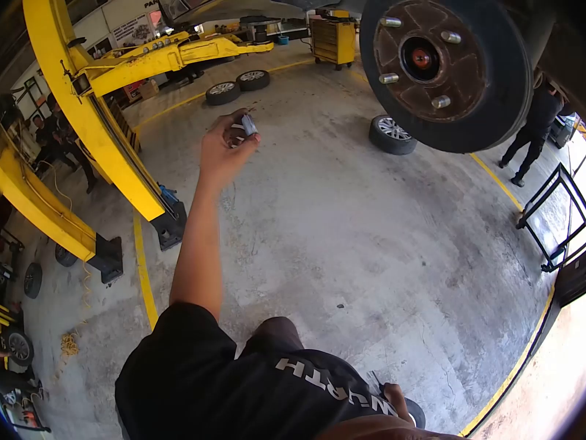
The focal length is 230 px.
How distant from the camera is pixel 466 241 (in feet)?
5.12

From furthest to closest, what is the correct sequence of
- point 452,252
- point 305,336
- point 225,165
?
point 452,252
point 305,336
point 225,165

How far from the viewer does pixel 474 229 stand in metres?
1.60

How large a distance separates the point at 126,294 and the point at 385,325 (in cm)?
205.4

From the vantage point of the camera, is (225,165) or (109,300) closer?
(225,165)

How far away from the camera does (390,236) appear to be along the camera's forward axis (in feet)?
5.52

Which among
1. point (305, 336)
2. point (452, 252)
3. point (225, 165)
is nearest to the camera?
point (225, 165)

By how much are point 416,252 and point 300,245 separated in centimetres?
92.7

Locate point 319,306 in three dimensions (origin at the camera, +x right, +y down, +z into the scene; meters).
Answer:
(0.179, 0.582, 1.435)

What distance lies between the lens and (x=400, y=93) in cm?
21.6

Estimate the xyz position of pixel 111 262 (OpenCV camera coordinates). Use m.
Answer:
(-1.677, 0.404, 1.549)

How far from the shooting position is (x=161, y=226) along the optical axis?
1.60 m

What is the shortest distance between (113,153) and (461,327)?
2.61 meters

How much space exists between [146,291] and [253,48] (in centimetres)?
182.4

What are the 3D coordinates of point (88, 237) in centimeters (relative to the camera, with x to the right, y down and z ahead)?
(-168.2, 15.6, 126.7)

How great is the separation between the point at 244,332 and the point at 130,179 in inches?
48.51

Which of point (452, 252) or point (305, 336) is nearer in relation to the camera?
point (305, 336)

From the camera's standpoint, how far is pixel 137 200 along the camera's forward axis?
1.26 m

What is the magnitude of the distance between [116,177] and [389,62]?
145.9 cm

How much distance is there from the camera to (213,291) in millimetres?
377

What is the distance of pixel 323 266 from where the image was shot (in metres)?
1.60

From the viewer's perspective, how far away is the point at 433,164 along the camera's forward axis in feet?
6.57
